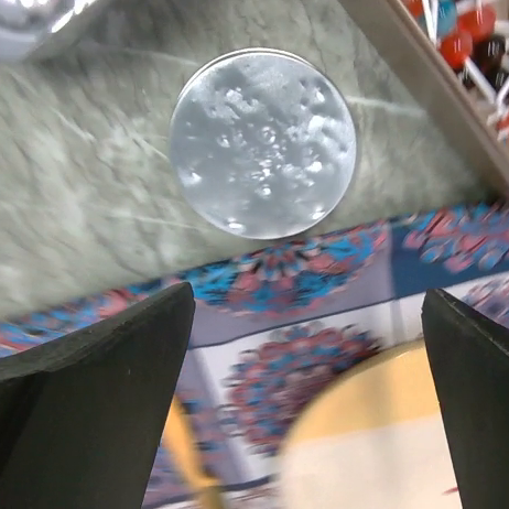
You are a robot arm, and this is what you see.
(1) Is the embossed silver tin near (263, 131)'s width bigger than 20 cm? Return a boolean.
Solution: false
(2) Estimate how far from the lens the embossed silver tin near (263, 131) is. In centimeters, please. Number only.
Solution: 19.1
